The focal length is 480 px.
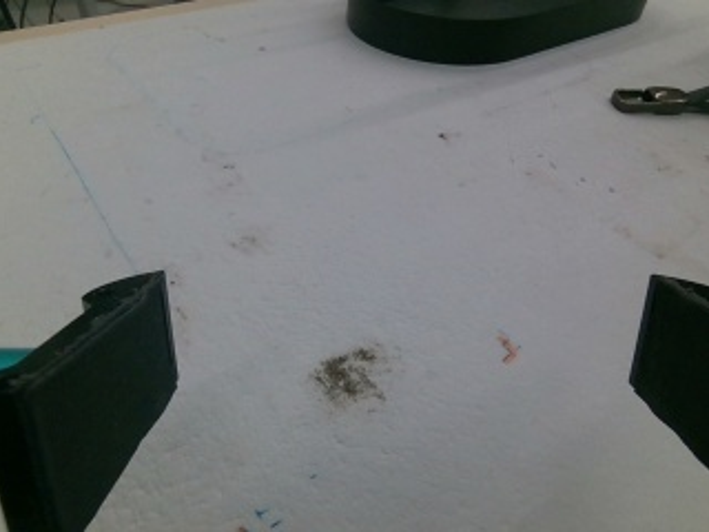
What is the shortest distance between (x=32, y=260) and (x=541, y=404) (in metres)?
0.193

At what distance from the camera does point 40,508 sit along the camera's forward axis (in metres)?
0.056

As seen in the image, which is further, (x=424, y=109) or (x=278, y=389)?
(x=424, y=109)

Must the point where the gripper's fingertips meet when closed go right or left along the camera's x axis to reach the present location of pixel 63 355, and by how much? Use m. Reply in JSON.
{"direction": "left", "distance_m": 0.047}

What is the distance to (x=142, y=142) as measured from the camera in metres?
0.245

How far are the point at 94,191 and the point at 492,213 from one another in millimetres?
180

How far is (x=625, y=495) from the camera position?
0.133 m

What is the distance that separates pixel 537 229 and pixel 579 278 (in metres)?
0.030

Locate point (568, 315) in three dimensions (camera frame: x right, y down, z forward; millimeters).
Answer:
(79, 19, 178)

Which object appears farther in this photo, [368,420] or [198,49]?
[198,49]

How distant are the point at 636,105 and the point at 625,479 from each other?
0.779ft

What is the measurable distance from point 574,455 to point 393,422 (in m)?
0.054

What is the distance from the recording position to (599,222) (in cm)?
21.6

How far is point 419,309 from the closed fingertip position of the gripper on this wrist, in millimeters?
65

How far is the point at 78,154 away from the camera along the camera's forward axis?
0.235 meters

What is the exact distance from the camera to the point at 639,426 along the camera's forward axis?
14.8 cm

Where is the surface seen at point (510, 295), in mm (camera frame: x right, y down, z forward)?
(60, 11, 184)

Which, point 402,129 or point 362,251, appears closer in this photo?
point 362,251

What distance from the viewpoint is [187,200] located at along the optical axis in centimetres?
21.4

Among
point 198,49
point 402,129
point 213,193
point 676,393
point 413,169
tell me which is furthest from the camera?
point 198,49

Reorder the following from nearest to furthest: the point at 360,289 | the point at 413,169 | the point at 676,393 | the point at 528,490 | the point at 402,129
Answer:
the point at 676,393
the point at 528,490
the point at 360,289
the point at 413,169
the point at 402,129

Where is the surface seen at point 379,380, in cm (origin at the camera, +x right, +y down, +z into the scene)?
(0.8, 3.7, 15.5)

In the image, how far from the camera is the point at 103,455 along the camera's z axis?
6.8cm

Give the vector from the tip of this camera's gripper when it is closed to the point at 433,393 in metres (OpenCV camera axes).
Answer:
(0.015, 0.033, 0.039)

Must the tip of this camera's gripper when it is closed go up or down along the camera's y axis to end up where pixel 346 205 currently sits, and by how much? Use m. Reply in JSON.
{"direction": "up", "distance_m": 0.035}

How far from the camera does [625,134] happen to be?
0.274 m

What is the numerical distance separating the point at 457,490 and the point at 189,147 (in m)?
0.200
